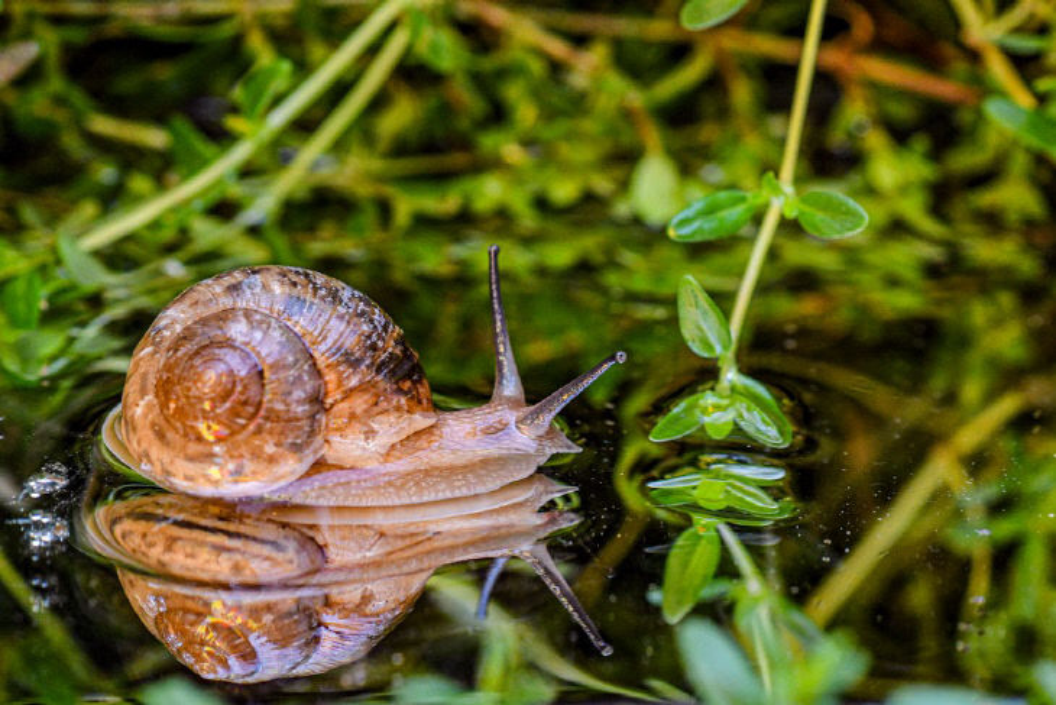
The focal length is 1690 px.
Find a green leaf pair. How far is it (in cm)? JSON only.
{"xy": [748, 204], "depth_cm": 18.5}
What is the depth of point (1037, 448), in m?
0.192
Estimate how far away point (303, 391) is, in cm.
18.7
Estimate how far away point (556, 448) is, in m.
0.189
